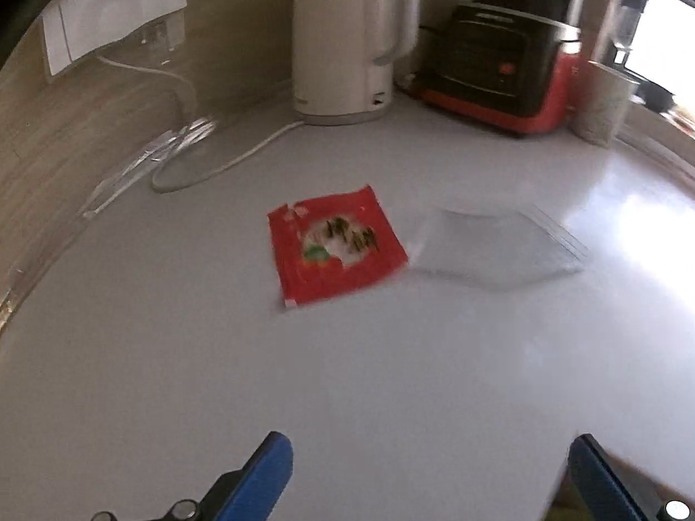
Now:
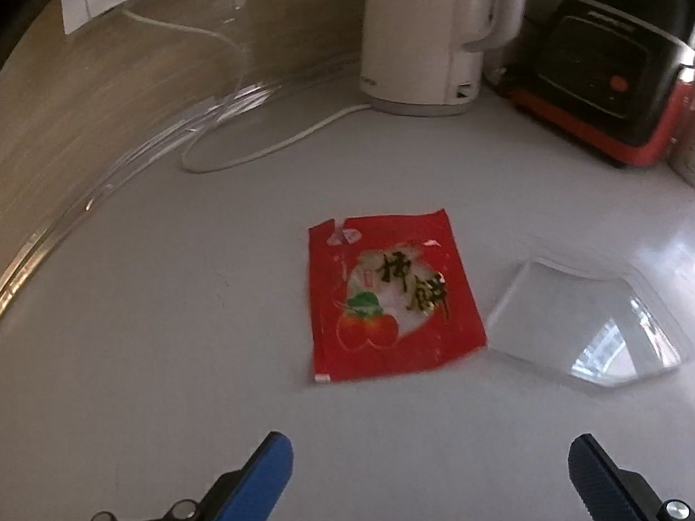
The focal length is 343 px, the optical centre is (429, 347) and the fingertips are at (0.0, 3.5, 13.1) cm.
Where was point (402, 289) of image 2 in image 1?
[343, 241]
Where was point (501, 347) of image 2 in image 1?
[422, 266]
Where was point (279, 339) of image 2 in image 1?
[255, 285]
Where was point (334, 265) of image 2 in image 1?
[290, 232]
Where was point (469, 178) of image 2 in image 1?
[389, 163]
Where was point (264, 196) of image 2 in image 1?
[229, 198]
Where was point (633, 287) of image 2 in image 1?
[532, 218]
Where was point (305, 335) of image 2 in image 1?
[274, 279]
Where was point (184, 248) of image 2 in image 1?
[169, 243]
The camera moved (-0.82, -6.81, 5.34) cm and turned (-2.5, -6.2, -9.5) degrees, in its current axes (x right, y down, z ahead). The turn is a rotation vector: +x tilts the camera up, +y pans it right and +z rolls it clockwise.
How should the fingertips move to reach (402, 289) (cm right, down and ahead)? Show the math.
In image 1: (343, 241)
Lens distortion: too large to triangulate
Depth ≈ 20.1 cm
Right of the camera = (x − centre x) × depth / focal length = (402 − 429) × 20.1 / 343 = -1.6 cm
Down from the camera = (y − centre y) × depth / focal length = (289 − 347) × 20.1 / 343 = -3.4 cm
Offset = (right, down, depth) − fingertips = (-1.6, -3.4, 20.1) − (0.0, 3.5, 13.1) = (-1.6, -6.9, 7.0) cm
If I closed now, would that point be between the fingertips? no
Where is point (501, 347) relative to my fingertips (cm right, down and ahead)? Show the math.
In image 1: (422, 266)
Lens distortion: small
With the camera's turn undone = (422, 266) rotated by (2.5, 6.2, 9.5) degrees = (474, 253)
Shift in y = 253 − 347 = -94 px
Pixels from centre = 253 − 347 = -94 px
Depth = (focal length × move down − pixels from centre × move ahead) / shift = (343 × (-6.81) − (-94) × 5.34) / (-94) = (-2335.83 − (-501.96)) / (-94) = -1833.87 / (-94) = 19.5 cm
Right of the camera = (x − centre x) × depth / focal length = (501 − 429) × 19.5 / 343 = 4.1 cm
Down from the camera = (y − centre y) × depth / focal length = (347 − 347) × 19.5 / 343 = 0.0 cm
Offset = (right, down, depth) − fingertips = (4.1, 0.0, 19.5) − (0.0, 3.5, 13.1) = (4.1, -3.5, 6.4) cm
If I closed now, would that point be between the fingertips? no
